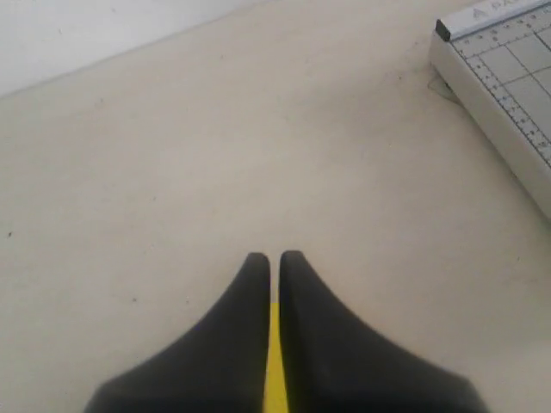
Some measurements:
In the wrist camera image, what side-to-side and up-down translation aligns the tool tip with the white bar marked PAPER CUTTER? Right by 15.8 centimetres; up by 5.9 centimetres.
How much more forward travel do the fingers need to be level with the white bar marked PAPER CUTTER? 20.2 centimetres.
